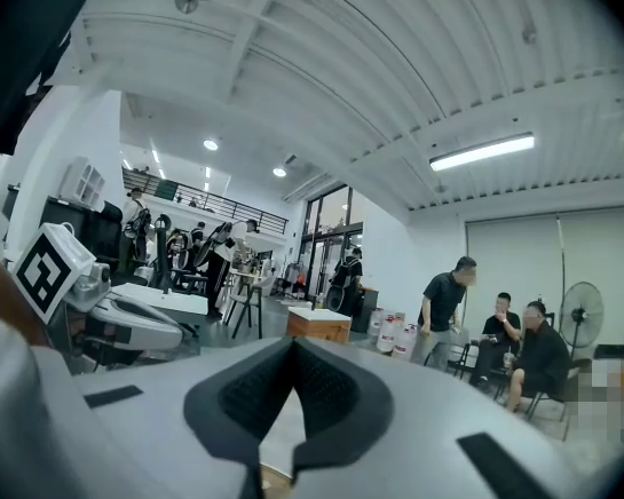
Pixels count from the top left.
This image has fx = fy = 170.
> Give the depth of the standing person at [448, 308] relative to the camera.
Close to 1.59 metres.
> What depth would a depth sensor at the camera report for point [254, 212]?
The camera is 7.73 metres from point [254, 212].
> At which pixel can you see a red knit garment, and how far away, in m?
There isn't a red knit garment in this view.
